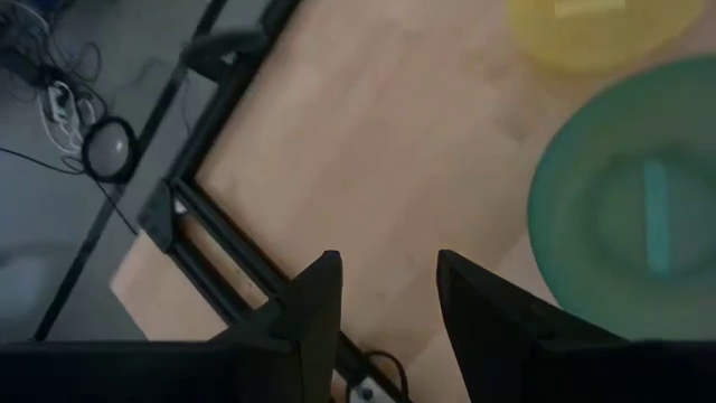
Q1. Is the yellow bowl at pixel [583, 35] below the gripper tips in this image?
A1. No.

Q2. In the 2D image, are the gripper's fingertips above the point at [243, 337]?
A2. Yes.

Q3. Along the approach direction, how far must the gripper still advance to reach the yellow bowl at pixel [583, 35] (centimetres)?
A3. Approximately 20.1 cm.

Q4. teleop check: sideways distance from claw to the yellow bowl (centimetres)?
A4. 15.7 cm right.

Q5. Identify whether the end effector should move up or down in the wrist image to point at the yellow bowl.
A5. Up.

